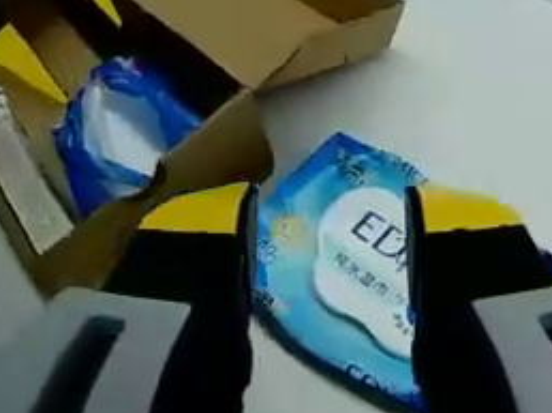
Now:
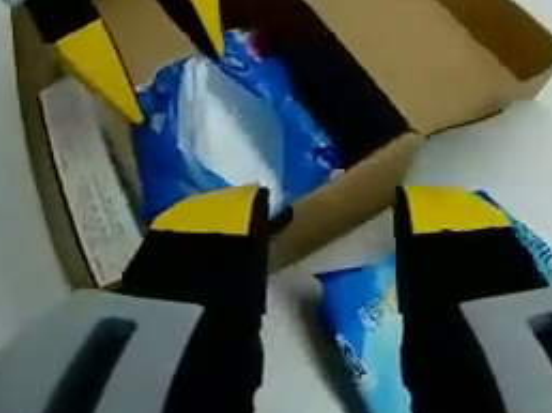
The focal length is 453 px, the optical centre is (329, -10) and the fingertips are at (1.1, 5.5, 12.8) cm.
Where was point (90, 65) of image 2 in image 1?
[11, 62]
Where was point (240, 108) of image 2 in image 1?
[131, 114]
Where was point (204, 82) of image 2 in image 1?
[101, 103]
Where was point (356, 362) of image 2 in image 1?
[262, 291]
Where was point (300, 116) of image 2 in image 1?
[176, 108]
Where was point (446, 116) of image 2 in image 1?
[276, 73]
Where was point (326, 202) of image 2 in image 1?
[188, 156]
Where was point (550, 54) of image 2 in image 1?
[379, 5]
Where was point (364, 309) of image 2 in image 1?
[260, 247]
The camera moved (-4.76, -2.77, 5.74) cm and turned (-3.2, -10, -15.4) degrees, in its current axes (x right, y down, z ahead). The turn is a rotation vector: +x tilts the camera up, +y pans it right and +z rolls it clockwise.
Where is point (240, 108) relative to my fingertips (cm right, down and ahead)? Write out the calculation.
Same point in image 1: (131, 114)
Lens distortion: large, but it mostly cancels out here
Without the rotation = (131, 114) rotated by (3.2, 10, 15.4) degrees = (200, 38)
Shift in y = 38 - 108 = -70 px
Pixels from centre = 38 - (-10) = 48 px
Depth = (focal length * move down - pixels from centre * move ahead) / shift = (453 * (-2.77) - 48 * 5.74) / (-70) = (-1254.81 - 275.52) / (-70) = -1530.33 / (-70) = 21.9 cm
Right of the camera ≈ -4.5 cm
Down from the camera ≈ 5.9 cm
From the fingertips = (right, down, depth) - fingertips = (-4.5, 5.9, 21.9) - (1.1, 5.5, 12.8) = (-5.6, 0.4, 9.1) cm
Between the fingers? no
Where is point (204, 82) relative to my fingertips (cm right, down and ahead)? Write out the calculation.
Same point in image 1: (101, 103)
Lens distortion: large, but it mostly cancels out here
Without the rotation = (101, 103) rotated by (3.2, 10, 15.4) degrees = (177, 21)
Shift in y = 21 - 82 = -61 px
Pixels from centre = 21 - (-10) = 31 px
Depth = (focal length * move down - pixels from centre * move ahead) / shift = (453 * (-2.77) - 31 * 5.74) / (-61) = (-1254.81 - 177.94) / (-61) = -1432.75 / (-61) = 23.5 cm
Right of the camera ≈ -6.8 cm
Down from the camera ≈ 5.0 cm
From the fingertips = (right, down, depth) - fingertips = (-6.8, 5.0, 23.5) - (1.1, 5.5, 12.8) = (-7.9, -0.5, 10.7) cm
Between the fingers? no
